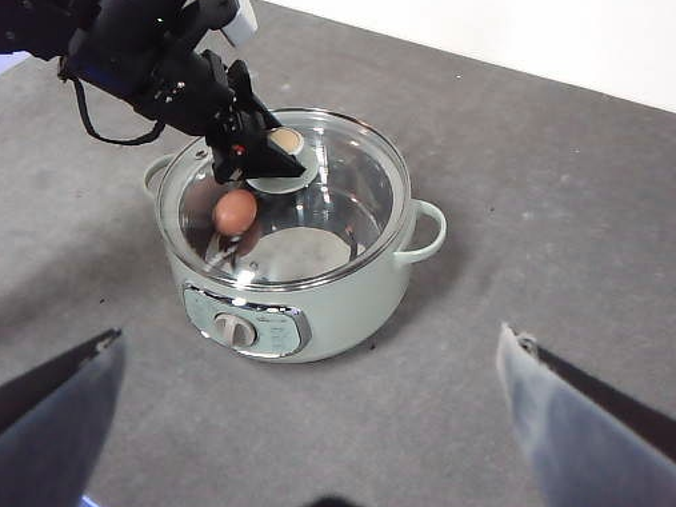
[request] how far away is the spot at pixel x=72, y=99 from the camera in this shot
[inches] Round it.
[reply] approx. 35 inches
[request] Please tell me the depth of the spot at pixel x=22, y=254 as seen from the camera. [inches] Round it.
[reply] approx. 27 inches
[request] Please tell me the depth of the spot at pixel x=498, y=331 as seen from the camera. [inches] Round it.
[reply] approx. 24 inches
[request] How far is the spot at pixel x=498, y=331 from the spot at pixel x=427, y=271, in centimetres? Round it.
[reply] approx. 10 centimetres
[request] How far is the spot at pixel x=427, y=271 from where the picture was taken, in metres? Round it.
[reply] approx. 0.66 metres
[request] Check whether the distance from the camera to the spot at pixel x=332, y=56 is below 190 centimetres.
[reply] yes
